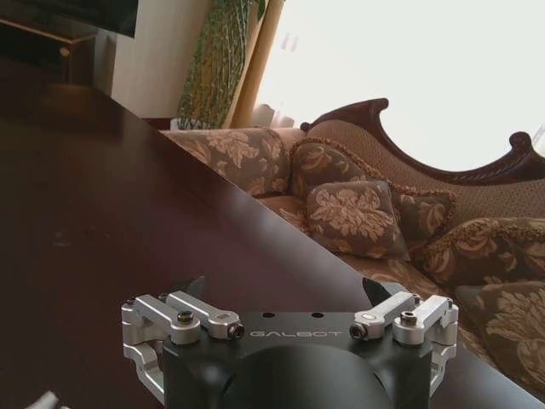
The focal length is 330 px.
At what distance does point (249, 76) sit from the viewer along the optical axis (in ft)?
8.157

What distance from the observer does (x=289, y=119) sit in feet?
8.230

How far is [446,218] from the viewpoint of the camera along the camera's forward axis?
125.9cm

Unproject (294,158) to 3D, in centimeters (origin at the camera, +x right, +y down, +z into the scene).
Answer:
(11.2, -22.1, 150.6)

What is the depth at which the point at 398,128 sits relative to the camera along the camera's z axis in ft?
6.702

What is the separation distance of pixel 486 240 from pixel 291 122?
1644 millimetres

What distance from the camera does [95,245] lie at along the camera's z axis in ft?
0.979

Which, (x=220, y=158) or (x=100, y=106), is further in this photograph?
(x=220, y=158)

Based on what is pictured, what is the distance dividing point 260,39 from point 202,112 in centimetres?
80.2

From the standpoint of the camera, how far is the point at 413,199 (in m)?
1.299

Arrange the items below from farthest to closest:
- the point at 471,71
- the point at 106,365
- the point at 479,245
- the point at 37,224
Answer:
the point at 471,71 > the point at 479,245 > the point at 37,224 > the point at 106,365

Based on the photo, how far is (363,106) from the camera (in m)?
1.567

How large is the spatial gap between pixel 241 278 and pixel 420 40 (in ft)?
6.726

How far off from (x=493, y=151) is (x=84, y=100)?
1933 millimetres

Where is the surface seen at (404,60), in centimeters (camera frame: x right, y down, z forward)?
(79.4, -85.8, 194.1)

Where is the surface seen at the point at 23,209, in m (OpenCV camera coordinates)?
(-0.229, 0.002, 0.308)

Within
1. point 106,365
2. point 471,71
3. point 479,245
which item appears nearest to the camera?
point 106,365

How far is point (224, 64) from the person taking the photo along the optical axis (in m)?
1.855

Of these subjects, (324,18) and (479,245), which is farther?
(324,18)

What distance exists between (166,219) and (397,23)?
81.92 inches

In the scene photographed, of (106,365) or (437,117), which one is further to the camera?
(437,117)

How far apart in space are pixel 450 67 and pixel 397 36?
363mm

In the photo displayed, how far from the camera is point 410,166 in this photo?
145.5 cm
